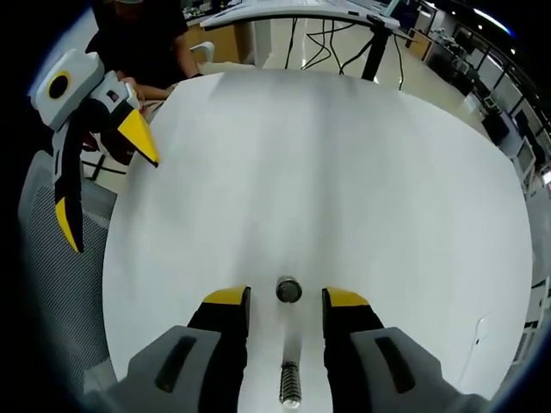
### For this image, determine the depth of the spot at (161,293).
I'd estimate 15 centimeters.

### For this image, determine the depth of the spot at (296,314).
I'd estimate 14 centimeters.

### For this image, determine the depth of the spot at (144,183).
I'd estimate 19 centimeters.

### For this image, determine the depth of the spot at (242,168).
I'd estimate 19 centimeters.

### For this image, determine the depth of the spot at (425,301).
I'd estimate 14 centimeters.

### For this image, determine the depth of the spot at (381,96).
I'd estimate 25 centimeters.

